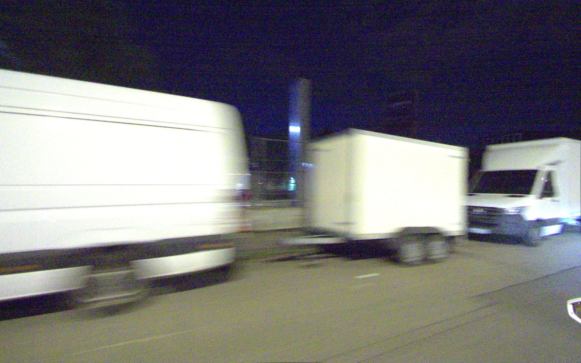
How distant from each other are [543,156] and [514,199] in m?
1.83

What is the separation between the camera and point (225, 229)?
13.8 feet

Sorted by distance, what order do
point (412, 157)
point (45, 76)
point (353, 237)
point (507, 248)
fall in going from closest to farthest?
point (45, 76) → point (353, 237) → point (412, 157) → point (507, 248)

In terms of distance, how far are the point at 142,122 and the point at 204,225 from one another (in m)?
1.43

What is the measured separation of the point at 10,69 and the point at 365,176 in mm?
4990

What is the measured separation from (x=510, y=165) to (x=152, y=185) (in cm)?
953

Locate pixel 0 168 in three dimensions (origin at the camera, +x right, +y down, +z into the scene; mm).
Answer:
(-2862, -148, 2915)

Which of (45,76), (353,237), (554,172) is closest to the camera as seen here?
(45,76)

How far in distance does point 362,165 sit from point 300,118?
657 centimetres

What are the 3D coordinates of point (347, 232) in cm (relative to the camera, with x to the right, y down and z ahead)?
(99, 85, 539)

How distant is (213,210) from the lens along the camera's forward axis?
394cm

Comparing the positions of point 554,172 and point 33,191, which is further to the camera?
point 554,172

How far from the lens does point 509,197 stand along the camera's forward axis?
816cm

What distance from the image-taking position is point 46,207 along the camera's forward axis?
306 cm

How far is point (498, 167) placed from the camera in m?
9.28

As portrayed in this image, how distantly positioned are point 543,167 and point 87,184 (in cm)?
1087

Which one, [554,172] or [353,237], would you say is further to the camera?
[554,172]

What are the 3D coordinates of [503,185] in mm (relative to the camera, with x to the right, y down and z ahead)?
(6976, 65, 9888)

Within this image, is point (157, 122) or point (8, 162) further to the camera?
point (157, 122)

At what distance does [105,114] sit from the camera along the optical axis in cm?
345

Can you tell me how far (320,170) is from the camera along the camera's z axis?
6.29 m

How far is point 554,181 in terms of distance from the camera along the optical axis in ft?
29.2

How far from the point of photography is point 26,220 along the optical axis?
2.96 meters
